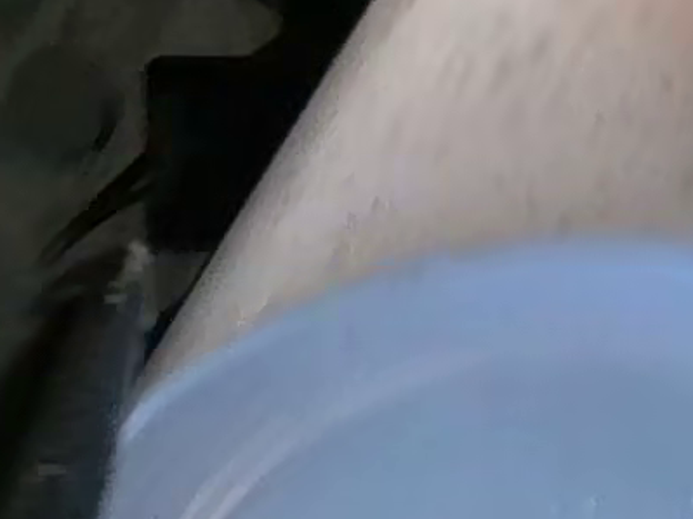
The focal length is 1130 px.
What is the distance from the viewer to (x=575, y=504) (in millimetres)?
203

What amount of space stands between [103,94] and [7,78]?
0.048 feet

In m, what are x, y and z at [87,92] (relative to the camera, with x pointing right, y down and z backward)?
(-0.040, -0.026, -0.178)

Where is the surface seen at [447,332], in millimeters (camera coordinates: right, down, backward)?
(17, 12, -186)

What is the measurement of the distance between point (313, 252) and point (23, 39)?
56 millimetres

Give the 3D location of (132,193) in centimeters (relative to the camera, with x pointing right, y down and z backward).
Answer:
(-3.4, -1.0, -18.2)

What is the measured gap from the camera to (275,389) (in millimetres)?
180

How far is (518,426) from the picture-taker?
0.643 ft

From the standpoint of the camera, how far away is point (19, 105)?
0.178 m

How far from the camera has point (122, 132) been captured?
0.590 ft

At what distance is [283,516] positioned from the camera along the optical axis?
19.6 centimetres

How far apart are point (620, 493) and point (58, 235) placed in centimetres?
10.9

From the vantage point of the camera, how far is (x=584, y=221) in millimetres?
187

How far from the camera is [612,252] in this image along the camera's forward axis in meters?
0.185

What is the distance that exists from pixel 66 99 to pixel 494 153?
0.068 m

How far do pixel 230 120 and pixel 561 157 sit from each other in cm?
5.4

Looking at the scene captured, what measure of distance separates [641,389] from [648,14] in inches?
2.49

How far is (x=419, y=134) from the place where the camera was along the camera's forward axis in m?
0.182
